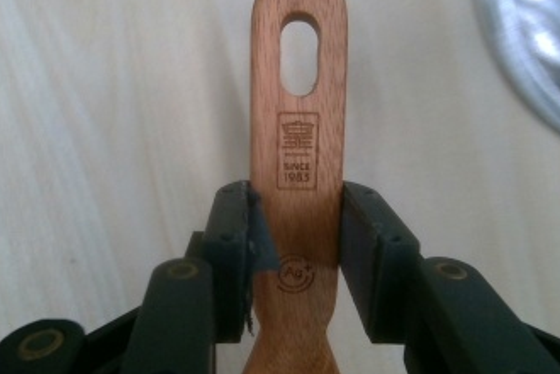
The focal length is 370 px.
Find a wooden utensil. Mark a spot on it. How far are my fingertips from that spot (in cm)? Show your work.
Where the fingertips would meet: at (288, 206), depth ≈ 11.2 cm
Wooden utensil: at (297, 121), depth ≈ 8.3 cm
Forward = object depth − fingertip depth = 8.3 − 11.2 = -2.9 cm
Right of the fingertips ≈ 0.0 cm
Down from the fingertips ≈ -2.1 cm
Straight-line distance = √(forward² + right² + down²) = √((-2.9)² + 0.0² + (-2.1)²) = 3.6 cm
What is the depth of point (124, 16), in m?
0.130
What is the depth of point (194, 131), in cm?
13.3
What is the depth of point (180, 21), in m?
0.131
